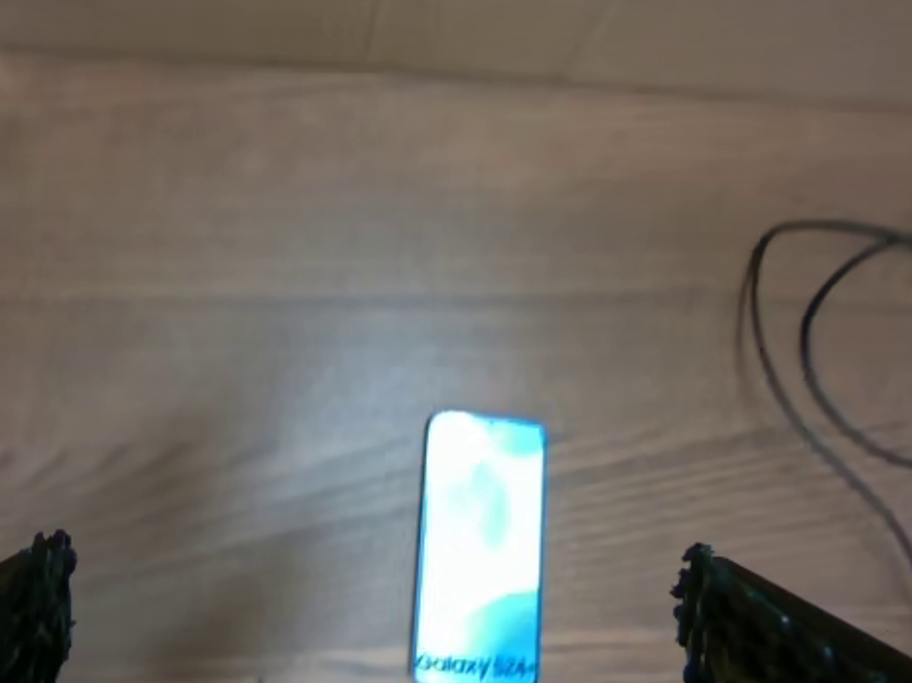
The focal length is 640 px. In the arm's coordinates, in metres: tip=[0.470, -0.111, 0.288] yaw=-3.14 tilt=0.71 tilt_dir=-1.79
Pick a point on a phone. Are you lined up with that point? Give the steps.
Phone: at (480, 549)
Spot straight below the gripper: (287, 526)
Offset right in the image ≈ 0.115 m
Offset up in the image ≈ -0.012 m
Image right, in the arm's axes = (cos(yaw), sin(yaw)) = (cos(-3.14), sin(-3.14)) = (-1.000, -0.002)
Image up, in the arm's axes = (-sin(yaw), cos(yaw)) = (0.002, -1.000)
Move = offset right × image right + offset up × image up = 0.115 × (-1.000, -0.002) + (-0.012) × (0.002, -1.000) = (-0.115, 0.012) m
New position = tip + move = (0.470, -0.111) + (-0.115, 0.012) = (0.355, -0.099) m
Length of the move = √((-0.115)² + 0.012²) = 0.116 m
Lined up (within 0.02 m)? 0.116 ≥ 0.02, so no
